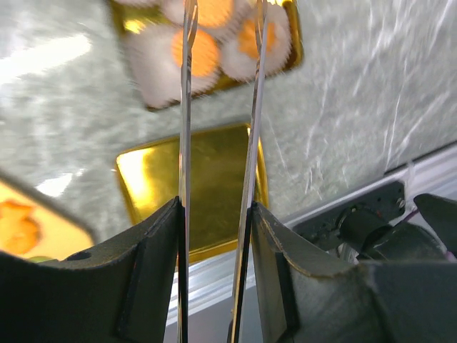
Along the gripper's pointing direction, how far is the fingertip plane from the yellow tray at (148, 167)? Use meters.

0.135 m

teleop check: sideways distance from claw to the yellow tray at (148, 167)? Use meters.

left 0.091 m

